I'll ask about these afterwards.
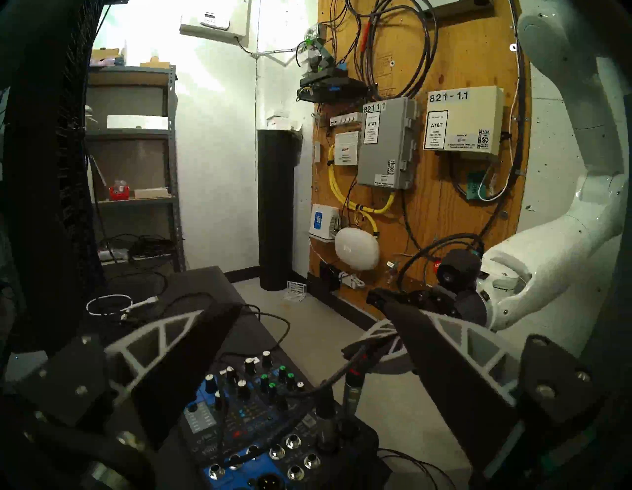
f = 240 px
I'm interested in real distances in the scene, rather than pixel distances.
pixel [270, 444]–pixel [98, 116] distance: 185.2 centimetres.
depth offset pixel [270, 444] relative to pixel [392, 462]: -53.1 centimetres.
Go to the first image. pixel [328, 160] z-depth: 146.9 centimetres.
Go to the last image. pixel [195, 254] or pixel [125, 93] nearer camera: Pixel [125, 93].
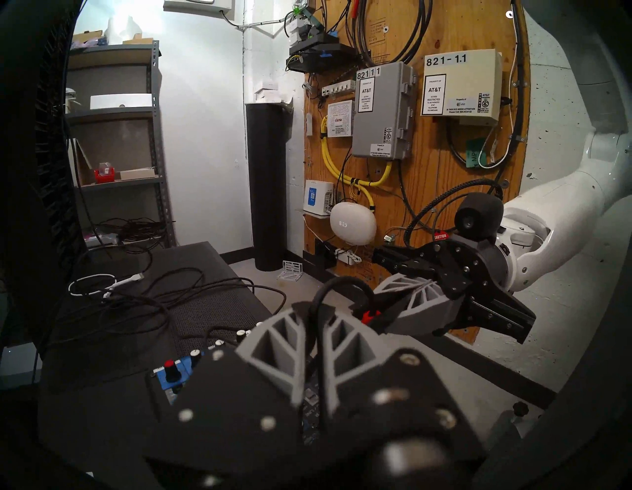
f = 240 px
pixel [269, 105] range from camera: 156.1 centimetres.
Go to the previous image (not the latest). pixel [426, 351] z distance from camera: 8.2 centimetres.
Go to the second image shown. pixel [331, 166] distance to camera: 140.0 centimetres.
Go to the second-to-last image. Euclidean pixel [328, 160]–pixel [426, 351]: 149.5 centimetres.
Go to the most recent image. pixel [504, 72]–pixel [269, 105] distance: 136.6 centimetres.
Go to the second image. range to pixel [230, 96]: 163.4 centimetres.
